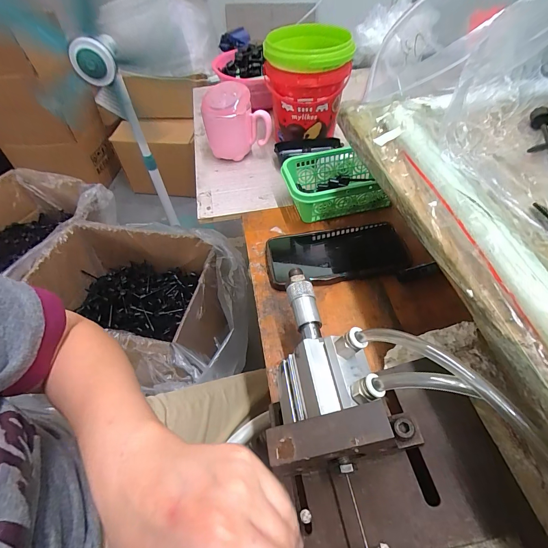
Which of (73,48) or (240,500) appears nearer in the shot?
(240,500)

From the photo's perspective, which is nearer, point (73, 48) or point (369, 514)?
point (369, 514)

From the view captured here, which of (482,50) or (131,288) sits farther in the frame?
(131,288)

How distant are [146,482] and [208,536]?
0.165 ft

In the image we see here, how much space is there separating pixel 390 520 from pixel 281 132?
1.743 feet

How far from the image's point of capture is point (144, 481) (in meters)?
0.163

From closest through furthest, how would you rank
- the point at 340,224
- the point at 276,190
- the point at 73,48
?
the point at 340,224 → the point at 276,190 → the point at 73,48

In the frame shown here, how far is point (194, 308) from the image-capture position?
0.697 meters

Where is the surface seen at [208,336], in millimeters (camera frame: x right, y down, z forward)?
(-152, 146, 718)

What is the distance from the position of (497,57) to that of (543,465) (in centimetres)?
27.7

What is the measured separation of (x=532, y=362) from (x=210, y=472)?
0.168 metres

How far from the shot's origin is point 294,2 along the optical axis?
1.259 metres

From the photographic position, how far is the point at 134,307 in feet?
2.733

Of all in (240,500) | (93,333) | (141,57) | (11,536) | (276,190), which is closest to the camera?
(240,500)

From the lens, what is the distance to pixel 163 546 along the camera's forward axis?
0.137 m

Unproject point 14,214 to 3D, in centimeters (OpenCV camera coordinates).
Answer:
(-97.6, -22.5, 115.6)

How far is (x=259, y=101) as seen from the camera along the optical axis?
24.18 inches

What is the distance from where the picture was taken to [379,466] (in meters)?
0.212

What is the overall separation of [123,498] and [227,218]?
0.359 m

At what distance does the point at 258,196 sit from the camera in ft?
1.554

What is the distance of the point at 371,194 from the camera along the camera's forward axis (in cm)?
40.6

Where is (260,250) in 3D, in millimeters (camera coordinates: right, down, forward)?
(-18, -31, 401)

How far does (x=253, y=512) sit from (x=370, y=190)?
1.160 feet
